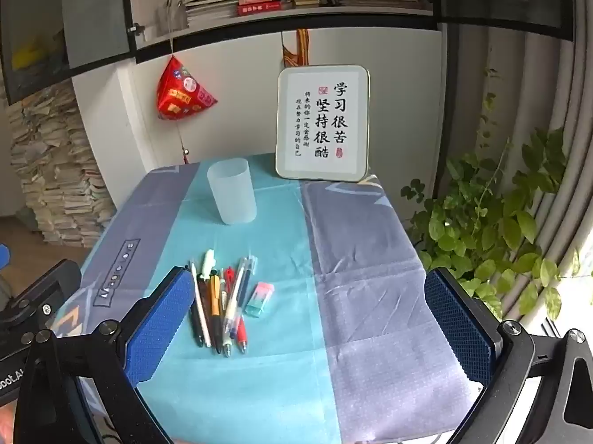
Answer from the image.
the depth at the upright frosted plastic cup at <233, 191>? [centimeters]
42.4 centimeters

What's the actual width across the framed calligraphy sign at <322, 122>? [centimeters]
19.0 centimeters

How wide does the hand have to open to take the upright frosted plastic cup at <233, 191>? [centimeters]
6.7 centimeters

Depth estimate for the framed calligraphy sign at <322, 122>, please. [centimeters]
53.9 centimeters

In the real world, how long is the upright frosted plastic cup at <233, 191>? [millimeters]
114 millimeters

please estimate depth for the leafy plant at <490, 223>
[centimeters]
54.2 centimeters

